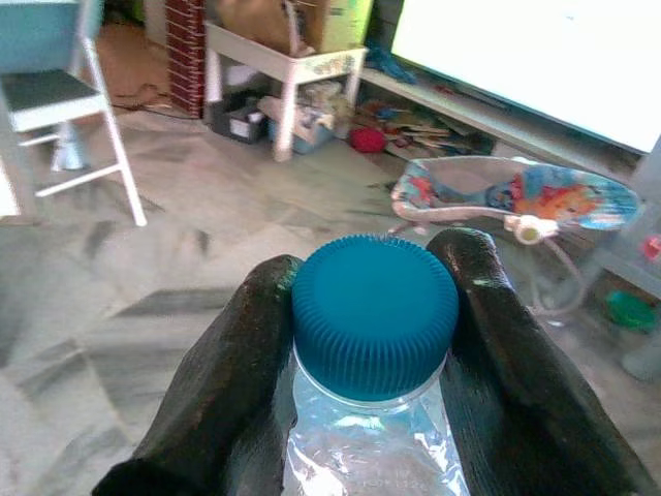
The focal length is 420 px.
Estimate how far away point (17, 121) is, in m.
0.836
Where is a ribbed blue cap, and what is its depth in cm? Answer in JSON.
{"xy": [377, 302], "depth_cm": 7.4}
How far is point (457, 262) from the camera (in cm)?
7.9
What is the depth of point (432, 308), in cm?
7.2
